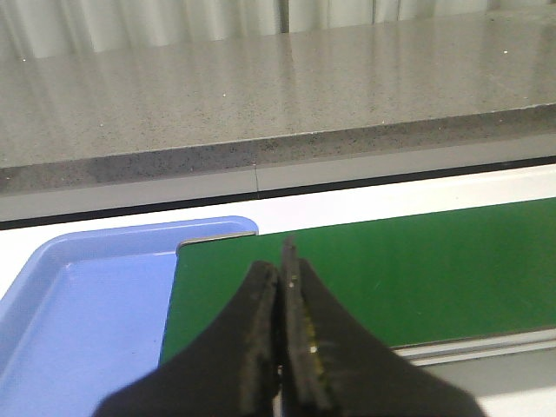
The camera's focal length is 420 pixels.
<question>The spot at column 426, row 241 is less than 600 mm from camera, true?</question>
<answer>yes</answer>
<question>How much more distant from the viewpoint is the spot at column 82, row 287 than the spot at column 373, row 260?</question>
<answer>around 104 mm</answer>
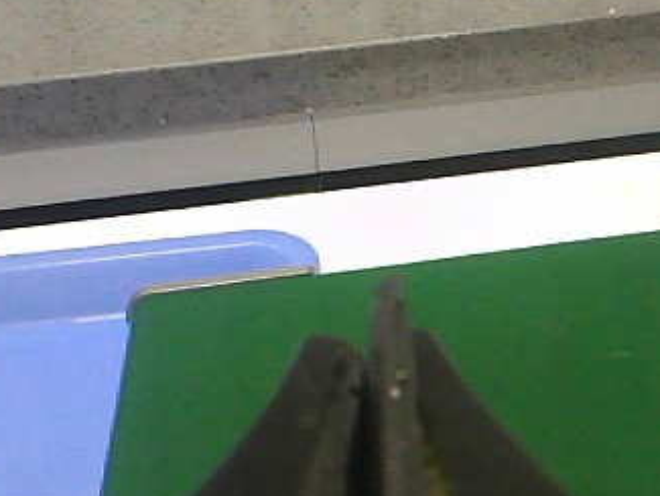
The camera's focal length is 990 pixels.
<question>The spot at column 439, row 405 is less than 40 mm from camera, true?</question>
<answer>no</answer>
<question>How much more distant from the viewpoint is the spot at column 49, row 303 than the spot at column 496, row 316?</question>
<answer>around 132 mm</answer>
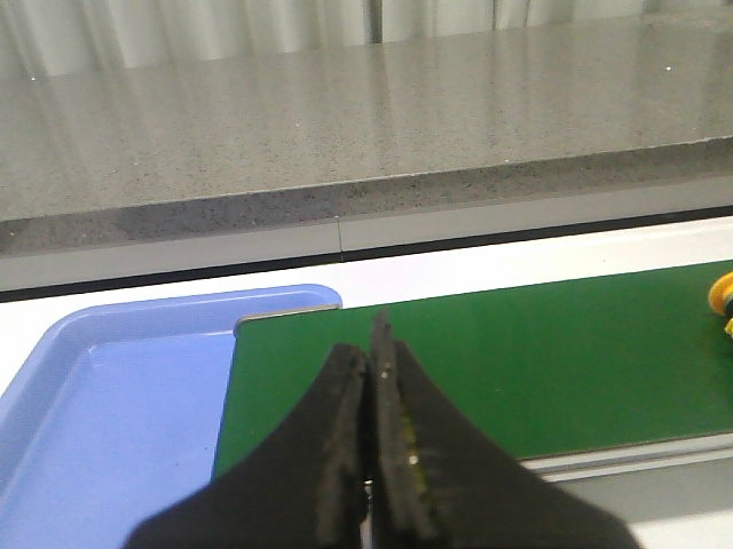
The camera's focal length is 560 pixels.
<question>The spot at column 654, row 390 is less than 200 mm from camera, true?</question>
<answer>no</answer>
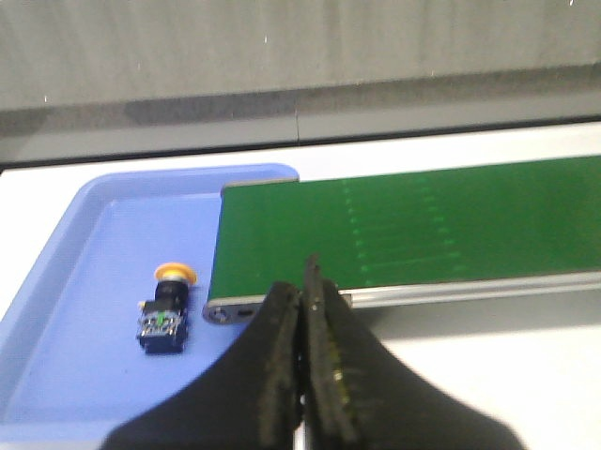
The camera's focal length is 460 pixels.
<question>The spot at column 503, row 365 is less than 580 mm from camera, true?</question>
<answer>yes</answer>
